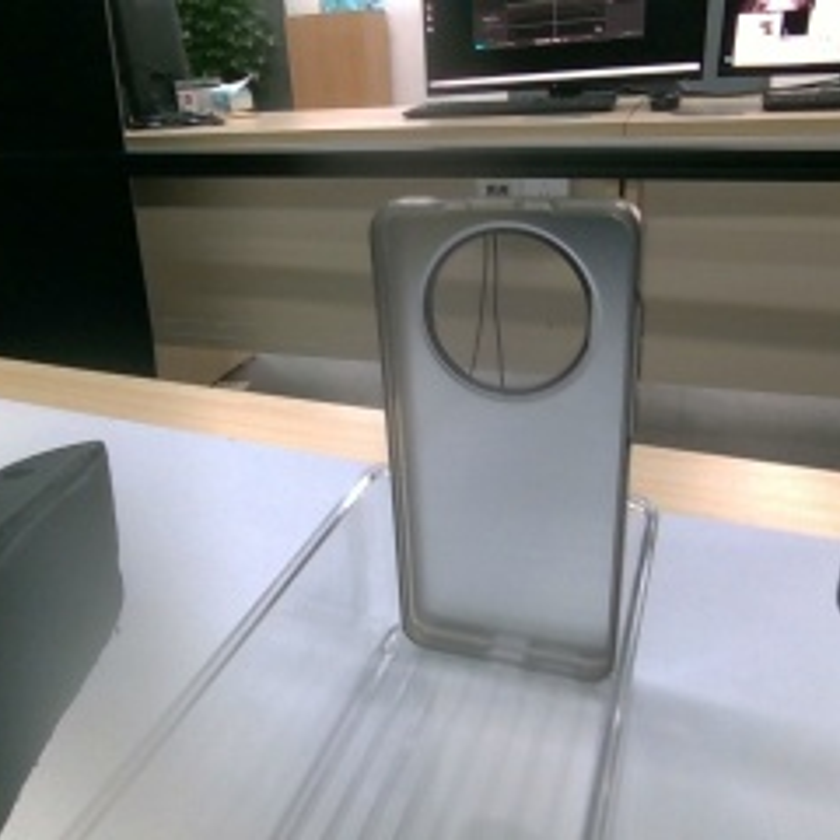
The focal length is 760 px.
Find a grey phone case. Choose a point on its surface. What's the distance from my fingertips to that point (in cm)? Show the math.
Where the fingertips would meet: at (468, 462), depth ≈ 11.2 cm
Grey phone case: at (509, 460), depth ≈ 24.8 cm
Ahead = object depth - fingertip depth = 24.8 - 11.2 = 13.6 cm
Right of the fingertips ≈ 2.4 cm
Down from the fingertips ≈ 0.7 cm
Distance = √(ahead² + right² + down²) = √(13.6² + 2.4² + 0.7²) = 13.8 cm
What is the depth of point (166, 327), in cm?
185.0
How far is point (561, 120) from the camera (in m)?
1.339
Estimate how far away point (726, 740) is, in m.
0.243
